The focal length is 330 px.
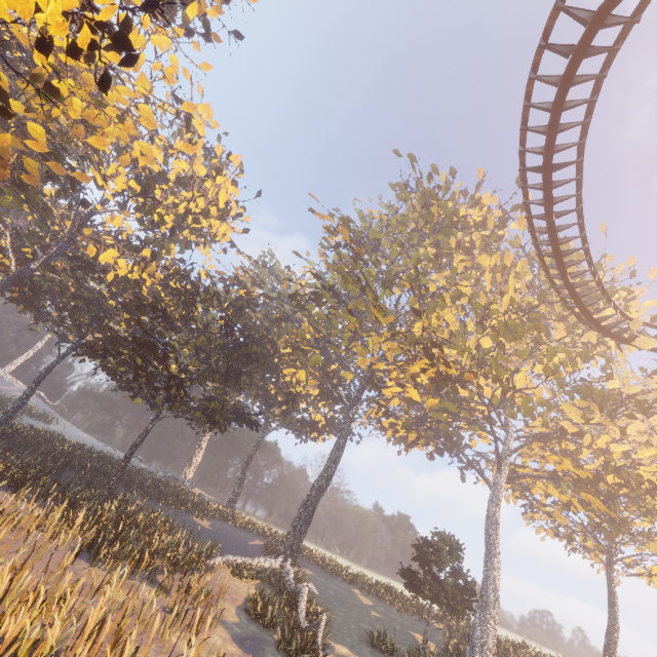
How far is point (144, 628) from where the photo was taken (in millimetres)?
10500

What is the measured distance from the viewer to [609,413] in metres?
21.9

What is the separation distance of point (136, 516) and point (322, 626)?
1468 centimetres

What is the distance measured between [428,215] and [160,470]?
4468cm

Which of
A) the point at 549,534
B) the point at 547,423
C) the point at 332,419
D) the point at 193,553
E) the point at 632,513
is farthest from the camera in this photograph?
the point at 332,419

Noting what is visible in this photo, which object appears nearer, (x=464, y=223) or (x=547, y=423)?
(x=547, y=423)

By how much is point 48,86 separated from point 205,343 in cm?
1641

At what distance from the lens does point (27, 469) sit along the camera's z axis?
21547 mm

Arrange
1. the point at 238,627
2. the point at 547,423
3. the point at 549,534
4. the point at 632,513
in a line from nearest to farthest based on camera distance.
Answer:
the point at 238,627 < the point at 547,423 < the point at 632,513 < the point at 549,534

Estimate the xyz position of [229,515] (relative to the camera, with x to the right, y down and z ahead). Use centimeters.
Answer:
(-1018, 1925, 3375)

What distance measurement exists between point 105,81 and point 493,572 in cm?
3090

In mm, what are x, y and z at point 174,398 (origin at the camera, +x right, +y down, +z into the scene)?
(-10729, 4883, 22812)

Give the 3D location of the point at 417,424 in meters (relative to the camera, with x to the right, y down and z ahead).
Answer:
(9.24, 9.99, 34.19)

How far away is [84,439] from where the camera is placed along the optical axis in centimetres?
4488

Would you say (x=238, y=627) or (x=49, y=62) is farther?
(x=238, y=627)

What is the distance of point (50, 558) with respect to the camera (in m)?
11.7

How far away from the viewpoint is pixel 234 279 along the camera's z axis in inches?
1780

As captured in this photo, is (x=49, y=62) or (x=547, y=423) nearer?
(x=49, y=62)

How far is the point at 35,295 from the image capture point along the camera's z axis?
28938 millimetres

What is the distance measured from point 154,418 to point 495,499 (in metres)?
26.0

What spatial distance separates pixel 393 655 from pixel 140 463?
1457 inches

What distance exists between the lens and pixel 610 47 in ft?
32.9

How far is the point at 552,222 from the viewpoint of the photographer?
51.5ft
